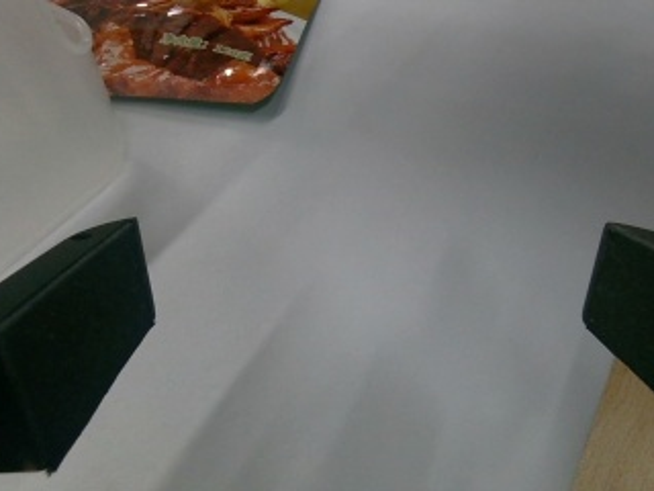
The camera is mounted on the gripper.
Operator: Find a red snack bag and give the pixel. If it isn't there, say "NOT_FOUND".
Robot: [201, 48]
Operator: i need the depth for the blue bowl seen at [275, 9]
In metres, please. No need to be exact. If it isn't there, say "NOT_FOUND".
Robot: NOT_FOUND
